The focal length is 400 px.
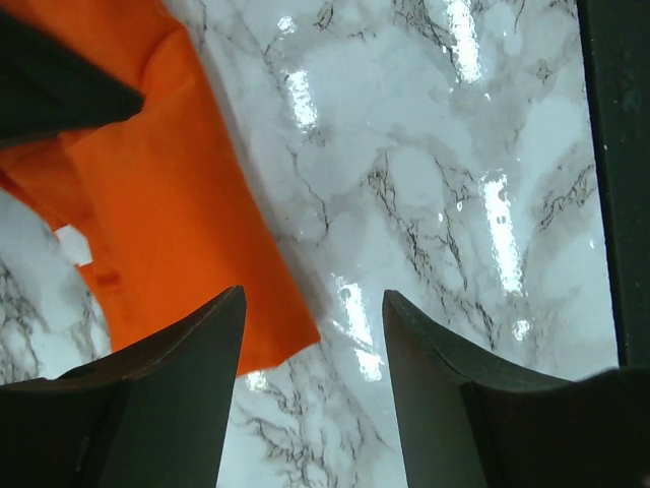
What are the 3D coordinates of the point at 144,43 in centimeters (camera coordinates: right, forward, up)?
(-9.2, 19.8, 10.3)

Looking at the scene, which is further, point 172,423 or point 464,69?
point 464,69

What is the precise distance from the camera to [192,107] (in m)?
0.20

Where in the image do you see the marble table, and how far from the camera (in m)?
[436,193], 0.222 m

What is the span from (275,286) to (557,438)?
7.06 inches

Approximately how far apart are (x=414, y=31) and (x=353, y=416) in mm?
228

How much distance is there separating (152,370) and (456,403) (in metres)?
0.06

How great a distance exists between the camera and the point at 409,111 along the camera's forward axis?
21.6 centimetres

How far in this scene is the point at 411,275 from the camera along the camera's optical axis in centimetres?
23.2

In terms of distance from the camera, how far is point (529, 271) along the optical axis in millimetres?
222

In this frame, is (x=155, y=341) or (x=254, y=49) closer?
(x=155, y=341)

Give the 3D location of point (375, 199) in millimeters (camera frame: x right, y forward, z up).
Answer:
(27, 227, 28)

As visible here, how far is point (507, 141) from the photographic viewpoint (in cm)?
21.2

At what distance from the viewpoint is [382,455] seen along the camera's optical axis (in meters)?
0.26

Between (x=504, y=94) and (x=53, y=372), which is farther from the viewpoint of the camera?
(x=53, y=372)

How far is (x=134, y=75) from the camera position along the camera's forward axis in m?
0.20

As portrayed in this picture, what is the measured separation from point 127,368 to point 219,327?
1.53 inches

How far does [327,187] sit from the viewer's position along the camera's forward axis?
9.04 inches
